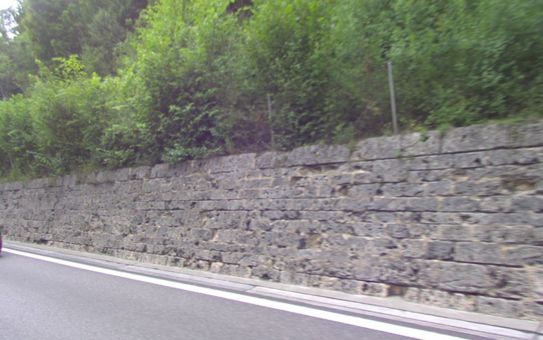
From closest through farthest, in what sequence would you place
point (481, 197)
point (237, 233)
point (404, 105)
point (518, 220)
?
point (518, 220), point (481, 197), point (404, 105), point (237, 233)

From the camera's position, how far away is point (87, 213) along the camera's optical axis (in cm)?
1201

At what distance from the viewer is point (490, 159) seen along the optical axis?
5384 mm

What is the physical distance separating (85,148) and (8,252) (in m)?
4.23

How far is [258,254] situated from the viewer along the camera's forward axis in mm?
7340

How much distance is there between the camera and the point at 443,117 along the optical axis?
20.4 ft

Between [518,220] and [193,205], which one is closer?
[518,220]

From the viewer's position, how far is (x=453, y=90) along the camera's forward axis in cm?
625

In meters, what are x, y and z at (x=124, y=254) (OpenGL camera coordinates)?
(-3.71, -2.05, -10.06)

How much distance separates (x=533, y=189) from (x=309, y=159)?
132 inches

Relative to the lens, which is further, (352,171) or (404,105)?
(404,105)

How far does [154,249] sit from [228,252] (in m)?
2.45

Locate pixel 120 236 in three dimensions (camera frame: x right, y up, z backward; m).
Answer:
(-3.92, -1.67, -10.44)

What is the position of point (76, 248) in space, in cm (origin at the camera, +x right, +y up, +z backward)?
(-572, -223, -1172)

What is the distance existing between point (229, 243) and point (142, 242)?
2957 mm

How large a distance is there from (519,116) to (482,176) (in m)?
0.93

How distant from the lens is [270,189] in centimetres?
763

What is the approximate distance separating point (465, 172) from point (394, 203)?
103cm

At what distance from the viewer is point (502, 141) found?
17.6ft

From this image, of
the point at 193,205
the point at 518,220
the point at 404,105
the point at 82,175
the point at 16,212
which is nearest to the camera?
the point at 518,220

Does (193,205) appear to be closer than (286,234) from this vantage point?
No

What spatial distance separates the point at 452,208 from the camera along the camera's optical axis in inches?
216

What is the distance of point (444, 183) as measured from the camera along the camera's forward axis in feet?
18.6
